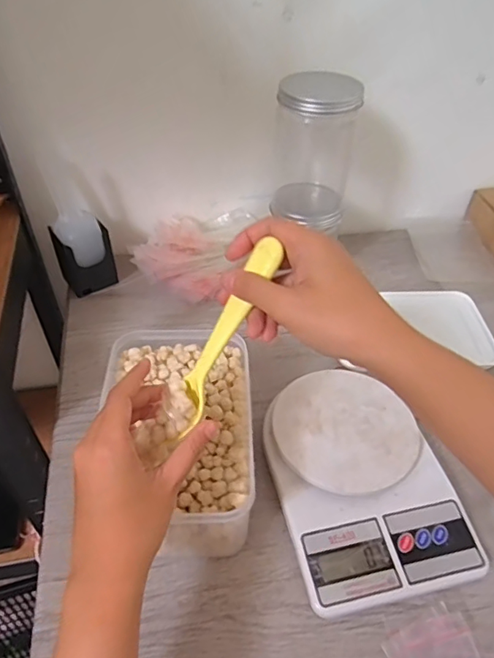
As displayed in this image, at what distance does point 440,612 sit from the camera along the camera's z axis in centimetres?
37.6

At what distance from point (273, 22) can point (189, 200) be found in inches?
9.39

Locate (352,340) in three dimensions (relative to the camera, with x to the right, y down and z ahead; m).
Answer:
(0.058, 0.006, 0.270)

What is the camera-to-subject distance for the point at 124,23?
1.803 ft

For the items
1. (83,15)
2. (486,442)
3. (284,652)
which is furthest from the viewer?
(83,15)

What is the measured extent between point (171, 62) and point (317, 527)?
0.53 m

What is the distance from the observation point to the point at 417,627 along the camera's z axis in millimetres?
365

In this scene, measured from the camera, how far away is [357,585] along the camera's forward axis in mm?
386

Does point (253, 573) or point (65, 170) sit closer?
point (253, 573)

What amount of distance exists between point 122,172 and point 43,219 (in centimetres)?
12.2

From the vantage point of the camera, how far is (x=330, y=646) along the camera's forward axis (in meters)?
0.36

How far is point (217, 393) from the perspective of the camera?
17.17 inches

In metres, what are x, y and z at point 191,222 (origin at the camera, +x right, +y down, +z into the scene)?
(-0.081, -0.153, 0.713)

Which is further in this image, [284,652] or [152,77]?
[152,77]

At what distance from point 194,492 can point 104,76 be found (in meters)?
0.48

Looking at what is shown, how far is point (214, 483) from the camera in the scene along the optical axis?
39.3 cm

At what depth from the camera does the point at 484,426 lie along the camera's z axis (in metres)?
0.26

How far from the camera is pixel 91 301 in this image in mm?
645

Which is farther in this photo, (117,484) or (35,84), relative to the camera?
(35,84)

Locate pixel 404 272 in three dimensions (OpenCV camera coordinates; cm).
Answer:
(22.3, -8.0, 70.4)

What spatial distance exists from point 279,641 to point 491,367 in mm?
392

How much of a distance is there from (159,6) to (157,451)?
480 millimetres

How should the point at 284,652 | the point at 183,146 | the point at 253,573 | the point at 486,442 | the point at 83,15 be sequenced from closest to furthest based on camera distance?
the point at 486,442, the point at 284,652, the point at 253,573, the point at 83,15, the point at 183,146
